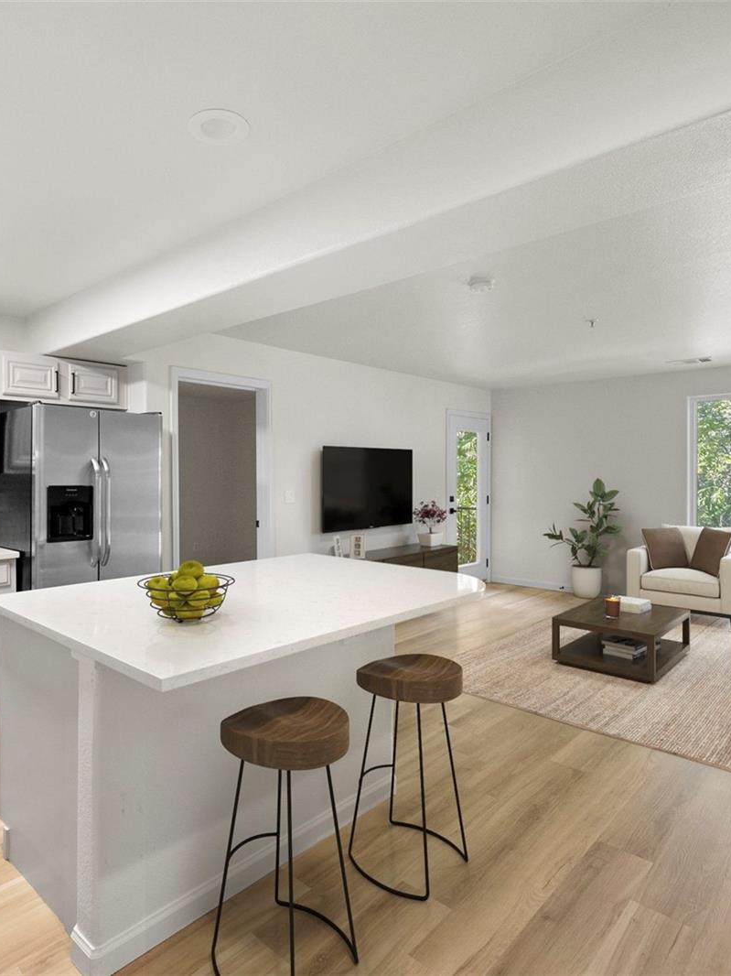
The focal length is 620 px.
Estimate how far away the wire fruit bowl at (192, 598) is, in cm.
183.0
